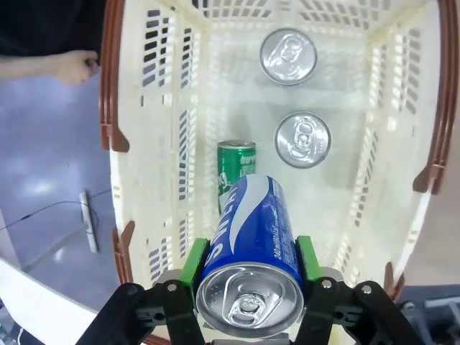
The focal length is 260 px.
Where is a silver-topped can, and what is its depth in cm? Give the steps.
Location: (303, 139)
Opposite edges: (302, 111), (302, 168)
Size in pixels = 168 - 111 = 57 px
Physical size ≈ 5.0 cm
Distance from the camera = focal length * physical size / size in pixels = 260 * 5.0 / 57 = 22.8 cm
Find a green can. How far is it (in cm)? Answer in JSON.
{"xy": [236, 167], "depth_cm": 32.5}
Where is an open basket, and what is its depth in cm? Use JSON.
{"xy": [115, 107], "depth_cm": 18.0}
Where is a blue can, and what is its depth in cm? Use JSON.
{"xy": [251, 244], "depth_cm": 11.1}
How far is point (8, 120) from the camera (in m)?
1.649
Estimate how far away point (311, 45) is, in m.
0.193
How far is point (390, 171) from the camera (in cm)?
21.2
